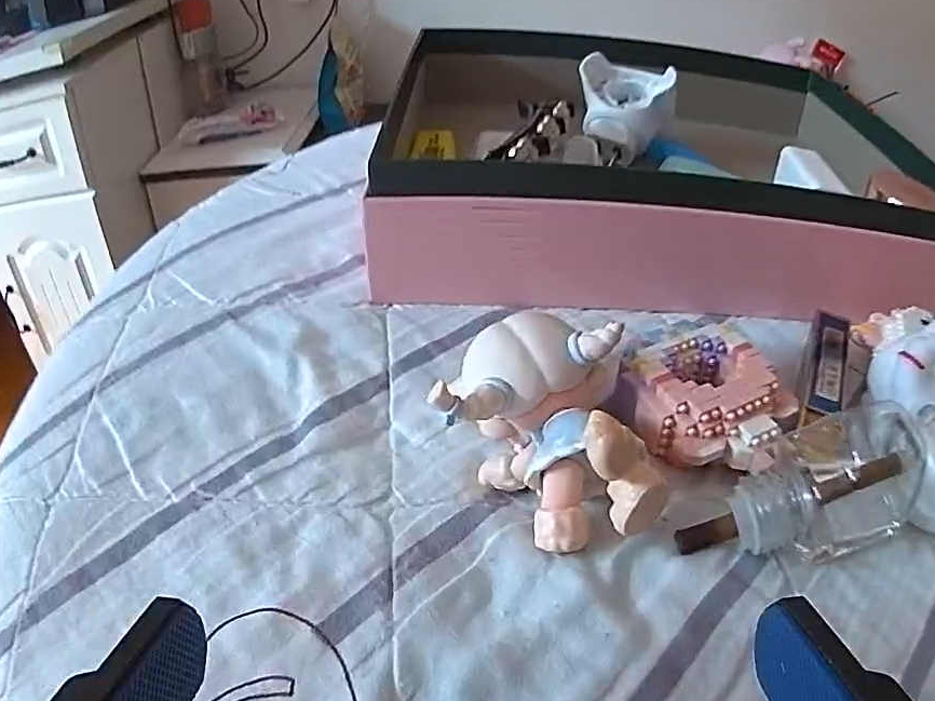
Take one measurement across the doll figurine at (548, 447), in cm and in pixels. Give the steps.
Real size ≈ 6.8 cm
Endpoints: (511, 315), (578, 550)
Apparent size = √((578 − 511)² + (550 − 315)²) = 244 px
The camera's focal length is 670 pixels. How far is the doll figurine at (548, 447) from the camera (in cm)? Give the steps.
Depth = focal length × real size ÷ apparent size = 670 × 6.8 ÷ 244 = 18.7 cm
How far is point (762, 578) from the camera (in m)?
0.163
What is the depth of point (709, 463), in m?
0.191
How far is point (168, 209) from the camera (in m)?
1.079
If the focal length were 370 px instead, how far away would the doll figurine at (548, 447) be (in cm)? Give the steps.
Depth = focal length × real size ÷ apparent size = 370 × 6.8 ÷ 244 = 10.3 cm
